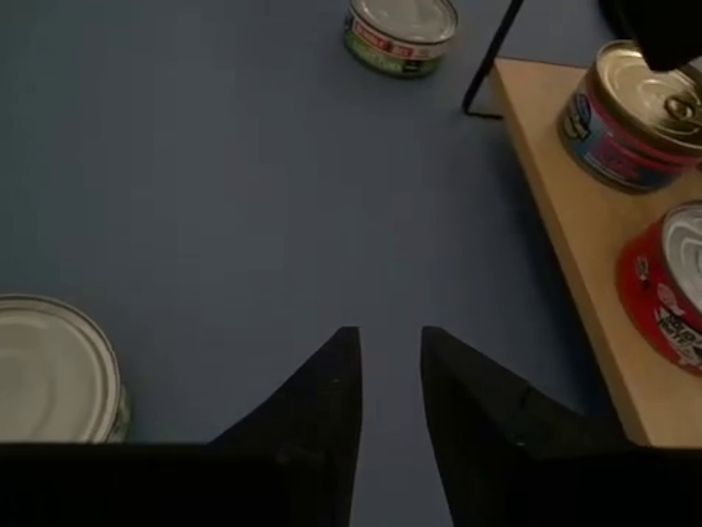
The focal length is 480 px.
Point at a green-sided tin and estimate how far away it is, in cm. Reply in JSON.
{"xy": [397, 31], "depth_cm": 33.3}
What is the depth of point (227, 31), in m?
0.35
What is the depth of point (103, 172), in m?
0.27
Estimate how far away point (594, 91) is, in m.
0.26
